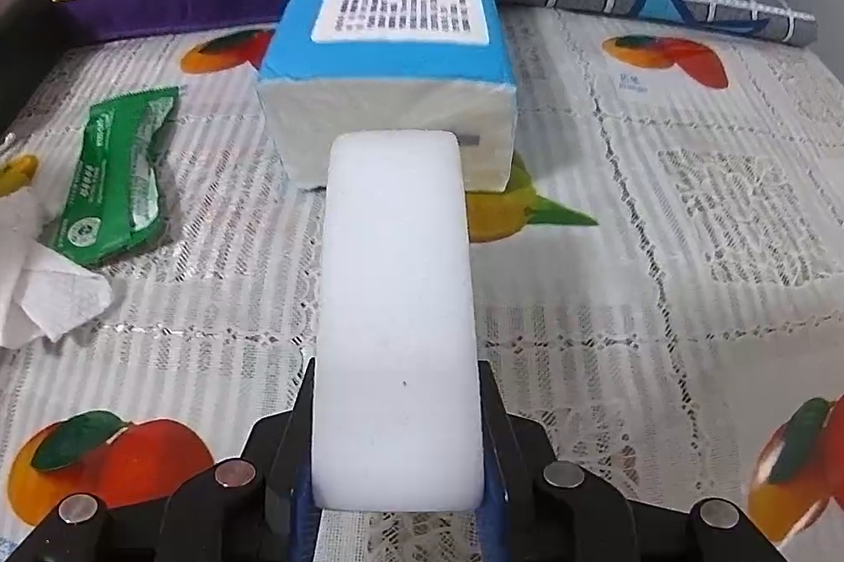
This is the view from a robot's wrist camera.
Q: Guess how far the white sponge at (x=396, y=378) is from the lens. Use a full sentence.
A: The white sponge at (x=396, y=378) is at a depth of 88 millimetres.
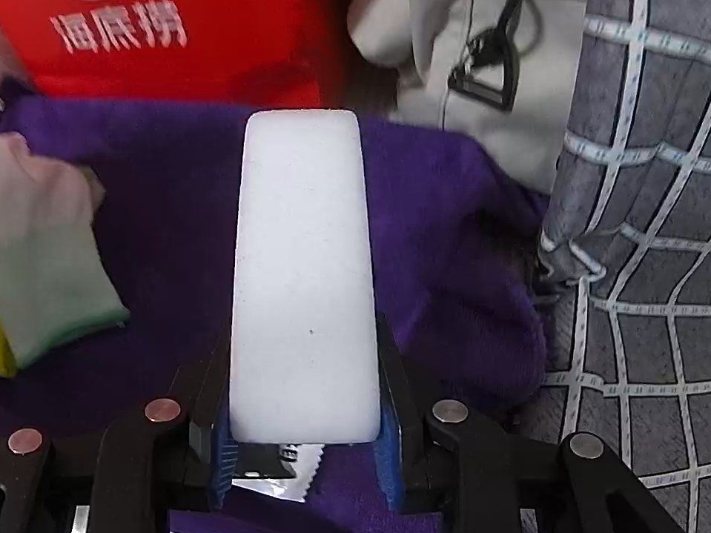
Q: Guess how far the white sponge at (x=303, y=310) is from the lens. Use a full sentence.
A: The white sponge at (x=303, y=310) is at a depth of 91 millimetres.
